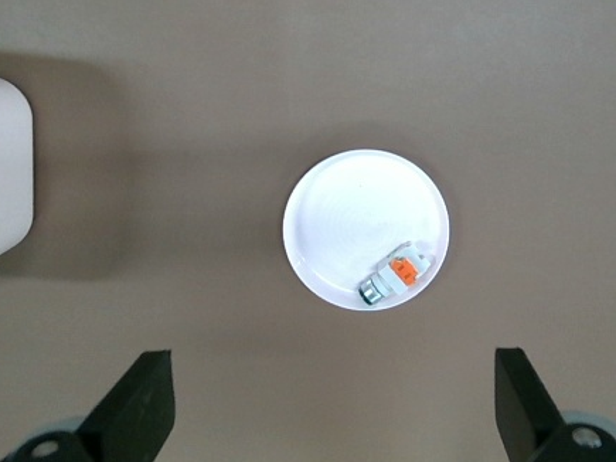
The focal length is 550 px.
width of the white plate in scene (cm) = 18.3
